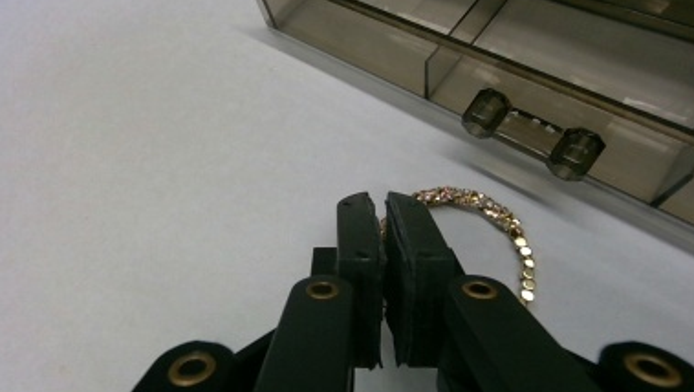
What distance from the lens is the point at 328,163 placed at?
13.0cm

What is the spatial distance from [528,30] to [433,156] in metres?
0.062

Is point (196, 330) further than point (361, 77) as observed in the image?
No

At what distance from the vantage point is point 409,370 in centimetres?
9.5

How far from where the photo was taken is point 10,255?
134 millimetres

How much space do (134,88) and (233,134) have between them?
55 mm

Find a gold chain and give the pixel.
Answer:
(495, 220)

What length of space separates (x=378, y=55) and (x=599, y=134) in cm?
6.9

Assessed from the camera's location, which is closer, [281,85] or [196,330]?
[196,330]

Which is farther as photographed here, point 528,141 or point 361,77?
point 361,77

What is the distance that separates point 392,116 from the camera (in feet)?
0.443

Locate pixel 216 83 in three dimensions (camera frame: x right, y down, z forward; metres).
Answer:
(-0.051, -0.044, 0.156)

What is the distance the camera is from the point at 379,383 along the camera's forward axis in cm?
9.7

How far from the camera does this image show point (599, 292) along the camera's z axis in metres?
0.100

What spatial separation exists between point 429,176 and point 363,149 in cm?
2.3

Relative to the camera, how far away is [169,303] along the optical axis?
0.117 m

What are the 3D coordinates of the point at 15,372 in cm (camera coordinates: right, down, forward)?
(-9.7, 5.2, 11.4)

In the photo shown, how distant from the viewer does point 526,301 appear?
0.101 meters
